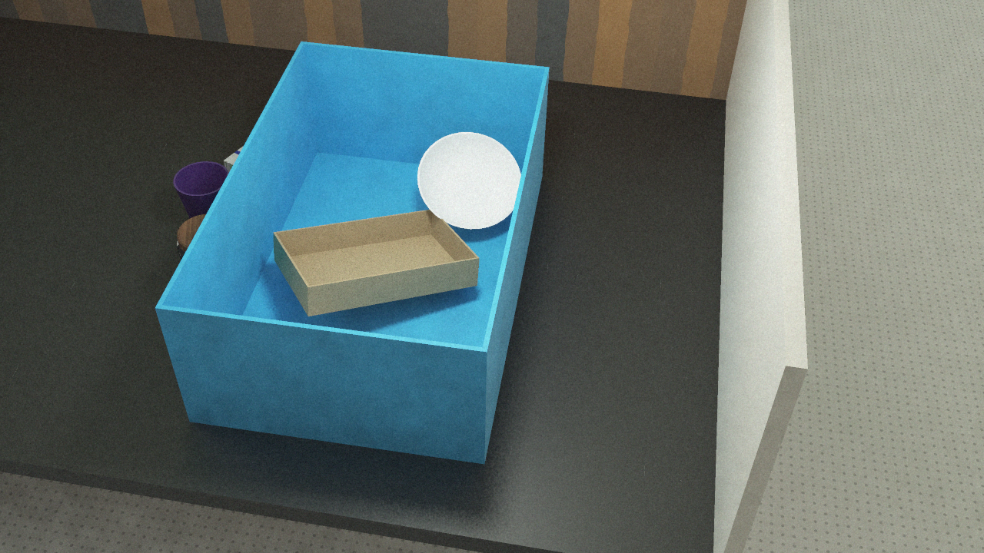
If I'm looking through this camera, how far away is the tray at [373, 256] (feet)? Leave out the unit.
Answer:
5.2
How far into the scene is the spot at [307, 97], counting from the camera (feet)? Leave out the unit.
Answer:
5.6
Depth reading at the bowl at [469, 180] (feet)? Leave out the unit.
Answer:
5.5
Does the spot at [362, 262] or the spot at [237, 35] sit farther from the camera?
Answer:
spot at [237, 35]
